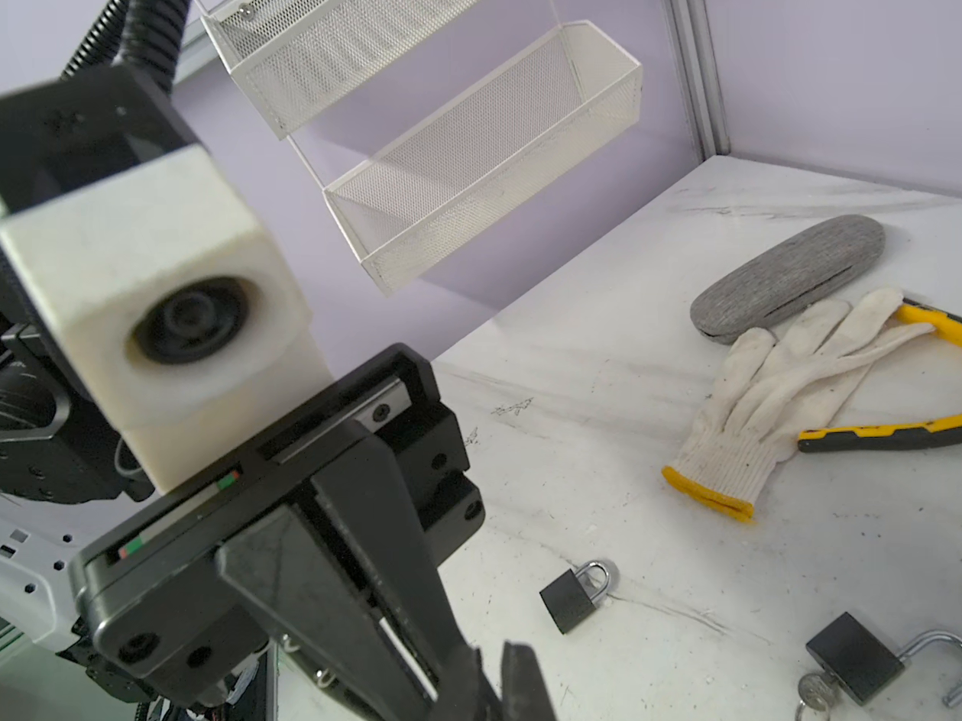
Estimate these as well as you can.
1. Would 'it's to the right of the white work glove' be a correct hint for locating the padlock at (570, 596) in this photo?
No
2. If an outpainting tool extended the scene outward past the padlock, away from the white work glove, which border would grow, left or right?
Left
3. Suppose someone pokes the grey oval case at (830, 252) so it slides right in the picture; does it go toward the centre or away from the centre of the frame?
Away from the centre
